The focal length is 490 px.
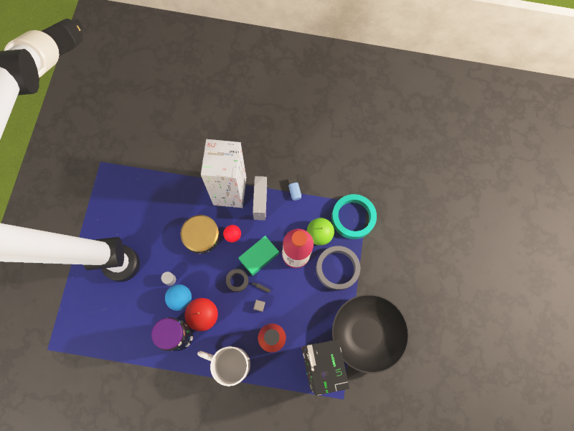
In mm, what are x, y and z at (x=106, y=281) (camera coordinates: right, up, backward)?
(-406, -148, -1103)

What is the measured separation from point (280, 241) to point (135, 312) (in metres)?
0.36

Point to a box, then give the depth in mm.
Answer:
(224, 172), 960 mm

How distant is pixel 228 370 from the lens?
3.457ft

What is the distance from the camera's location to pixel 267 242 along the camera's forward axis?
3.624ft

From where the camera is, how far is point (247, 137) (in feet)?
3.95

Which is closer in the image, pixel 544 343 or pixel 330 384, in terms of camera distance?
pixel 330 384

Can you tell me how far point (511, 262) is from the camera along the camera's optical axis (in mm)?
1136

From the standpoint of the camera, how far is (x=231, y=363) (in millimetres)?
1058

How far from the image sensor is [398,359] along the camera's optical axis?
102.9 centimetres

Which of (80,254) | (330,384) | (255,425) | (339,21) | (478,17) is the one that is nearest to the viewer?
(80,254)

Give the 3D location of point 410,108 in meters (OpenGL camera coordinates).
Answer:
(0.312, 0.269, -1.236)

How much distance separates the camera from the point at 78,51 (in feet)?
4.13

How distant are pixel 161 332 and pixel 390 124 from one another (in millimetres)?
728

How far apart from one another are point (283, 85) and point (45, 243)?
750 millimetres

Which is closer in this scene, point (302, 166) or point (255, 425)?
point (255, 425)

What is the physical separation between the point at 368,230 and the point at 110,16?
872 mm

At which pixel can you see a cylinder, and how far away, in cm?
[168, 278], 107.7 cm

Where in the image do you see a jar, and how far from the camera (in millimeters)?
[171, 334], 952 millimeters

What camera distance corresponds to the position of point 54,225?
1.13m
